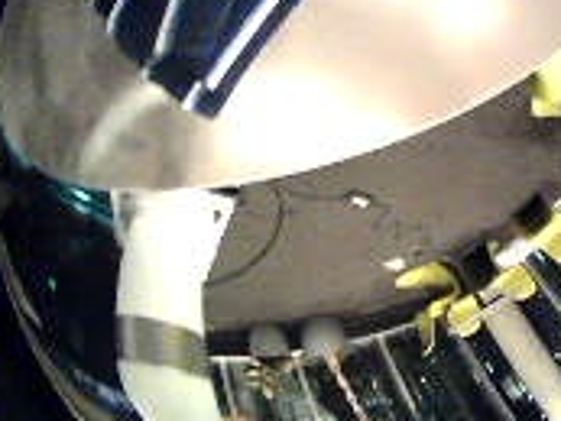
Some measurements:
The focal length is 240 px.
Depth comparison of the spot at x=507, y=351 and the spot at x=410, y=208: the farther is the spot at x=507, y=351.
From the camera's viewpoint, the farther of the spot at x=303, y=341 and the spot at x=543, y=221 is the spot at x=303, y=341.
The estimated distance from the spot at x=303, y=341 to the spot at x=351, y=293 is 0.82 m.
